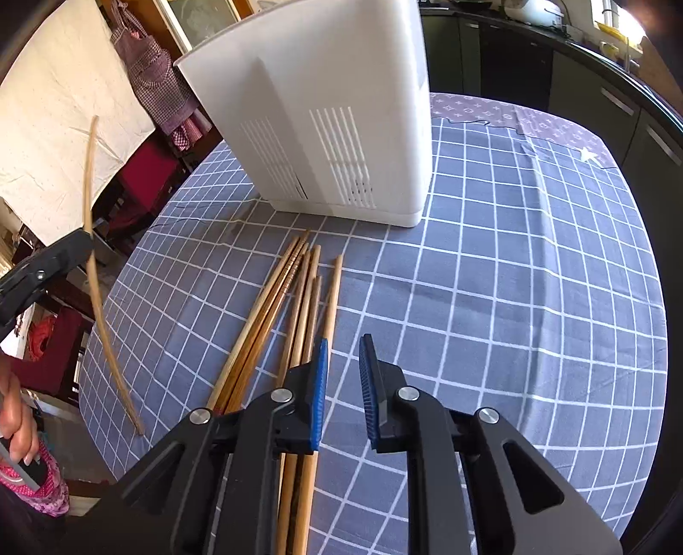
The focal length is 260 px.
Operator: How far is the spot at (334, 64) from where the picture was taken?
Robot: 86 mm
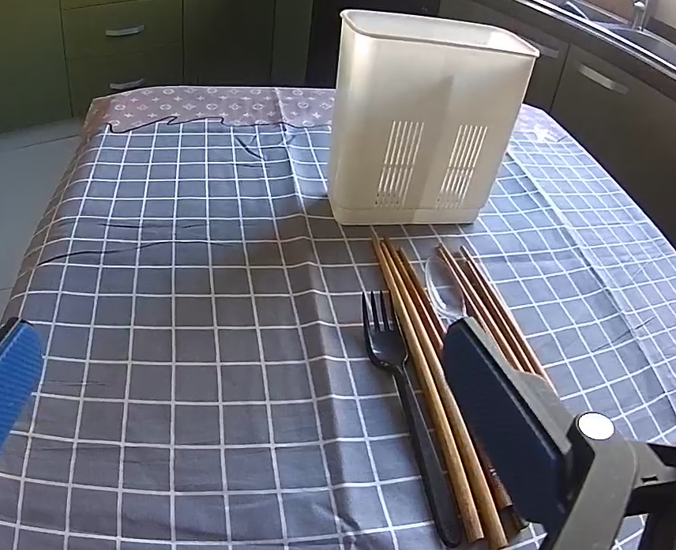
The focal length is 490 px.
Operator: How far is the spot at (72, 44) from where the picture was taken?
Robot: 1391 mm
